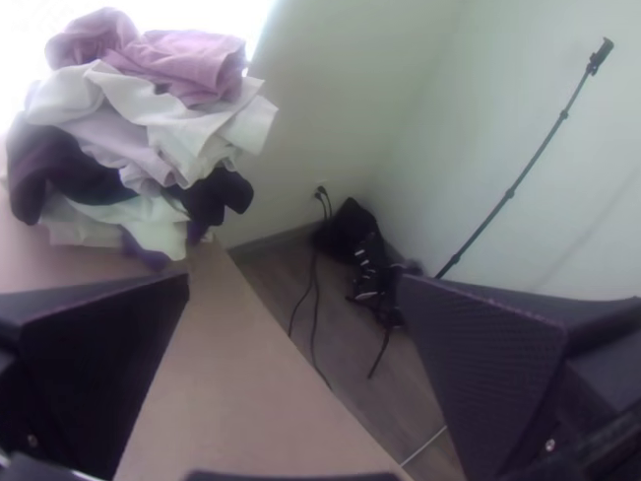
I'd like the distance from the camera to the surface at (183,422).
256 mm

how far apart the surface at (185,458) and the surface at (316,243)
1544 mm

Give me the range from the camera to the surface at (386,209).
1788 mm

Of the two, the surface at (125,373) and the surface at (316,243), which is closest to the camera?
the surface at (125,373)

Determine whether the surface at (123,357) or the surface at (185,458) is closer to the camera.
the surface at (123,357)

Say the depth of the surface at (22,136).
262 mm

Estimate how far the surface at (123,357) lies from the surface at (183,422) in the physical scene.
246 mm

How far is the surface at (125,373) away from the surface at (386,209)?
1778 mm

